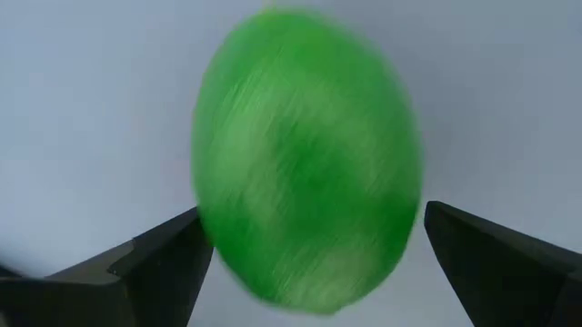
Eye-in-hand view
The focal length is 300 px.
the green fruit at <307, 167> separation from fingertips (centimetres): 3.9
